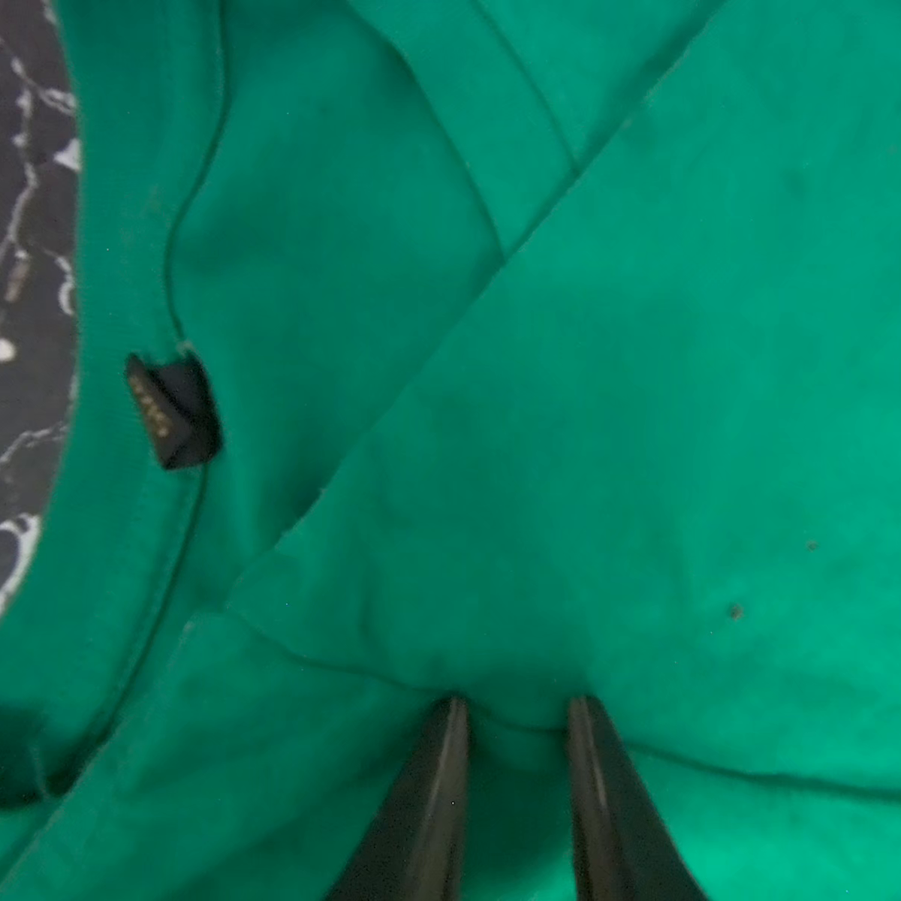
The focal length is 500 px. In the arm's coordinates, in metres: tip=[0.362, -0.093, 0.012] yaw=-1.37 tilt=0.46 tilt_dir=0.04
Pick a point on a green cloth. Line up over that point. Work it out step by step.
Green cloth: pixel (721, 339)
Going straight down, the gripper lands at: (524, 720)
Offset right in the picture ≈ 0.035 m
Offset up in the picture ≈ 0.067 m
Picture right, in the arm's axes = (cos(yaw), sin(yaw)) = (cos(-1.37), sin(-1.37)) = (0.199, -0.980)
Picture up, in the arm's axes = (-sin(yaw), cos(yaw)) = (0.980, 0.199)
Move = offset right · picture right + offset up · picture up = 0.035 · (0.199, -0.980) + 0.067 · (0.980, 0.199) = (0.073, -0.021) m
New position = tip + move = (0.362, -0.093) + (0.073, -0.021) = (0.435, -0.114) m
Length of the move = √(0.073² + (-0.021)²) = 0.076 m
Lined up before moving (within 0.02 m)? 0.076 ≥ 0.02, so no
